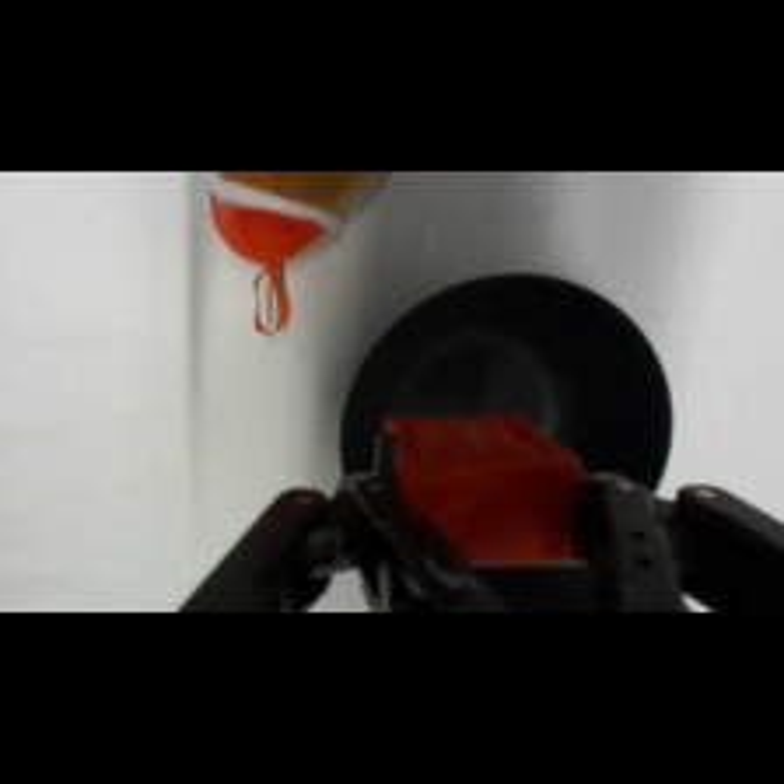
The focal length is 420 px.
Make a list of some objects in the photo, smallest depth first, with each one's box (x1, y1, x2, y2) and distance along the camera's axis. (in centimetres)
orange plush toy: [210, 172, 378, 336]; 20.5 cm
black bowl: [343, 276, 672, 490]; 25.4 cm

